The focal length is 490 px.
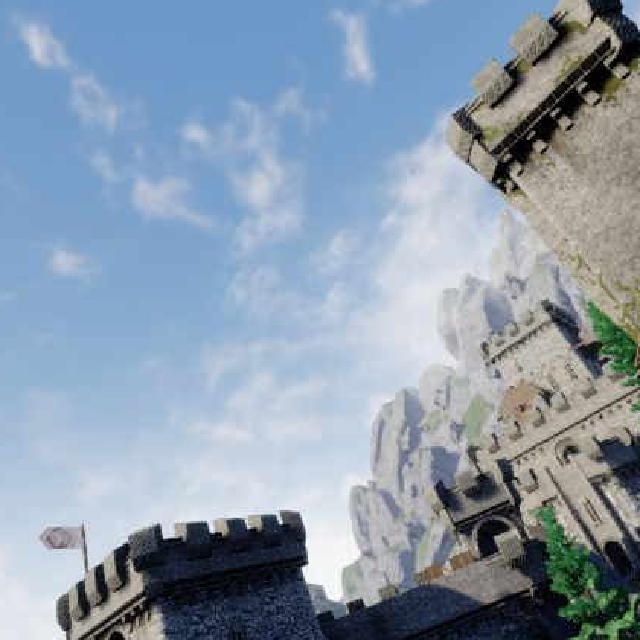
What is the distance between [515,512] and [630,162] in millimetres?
27129

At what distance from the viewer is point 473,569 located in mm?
31100

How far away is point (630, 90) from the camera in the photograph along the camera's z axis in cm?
1989

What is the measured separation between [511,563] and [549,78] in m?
27.5

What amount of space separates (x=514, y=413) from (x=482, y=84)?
170 feet

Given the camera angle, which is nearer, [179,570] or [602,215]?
[602,215]

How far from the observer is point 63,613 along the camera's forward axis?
90.9 ft

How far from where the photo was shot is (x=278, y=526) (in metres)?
28.9

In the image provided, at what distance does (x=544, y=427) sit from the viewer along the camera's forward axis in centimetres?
5232

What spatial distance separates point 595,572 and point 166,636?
917 inches

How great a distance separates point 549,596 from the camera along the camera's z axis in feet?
98.6

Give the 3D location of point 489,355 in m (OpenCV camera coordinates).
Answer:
(24.96, 5.70, 71.36)

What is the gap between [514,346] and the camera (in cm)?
6926

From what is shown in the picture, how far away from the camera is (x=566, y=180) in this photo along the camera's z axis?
20.8m

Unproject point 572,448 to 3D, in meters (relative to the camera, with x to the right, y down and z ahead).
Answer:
(31.15, 16.19, 58.64)

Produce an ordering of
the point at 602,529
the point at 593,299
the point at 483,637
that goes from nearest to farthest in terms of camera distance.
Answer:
1. the point at 593,299
2. the point at 483,637
3. the point at 602,529

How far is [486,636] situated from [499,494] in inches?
413

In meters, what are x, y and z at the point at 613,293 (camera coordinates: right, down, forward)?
(11.03, -0.87, 18.52)

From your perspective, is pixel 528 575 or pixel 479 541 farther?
pixel 479 541

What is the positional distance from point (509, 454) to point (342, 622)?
1255 inches

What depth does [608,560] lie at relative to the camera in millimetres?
42212

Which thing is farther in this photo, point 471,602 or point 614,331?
point 471,602

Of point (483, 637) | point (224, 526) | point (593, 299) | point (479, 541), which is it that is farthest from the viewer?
point (479, 541)
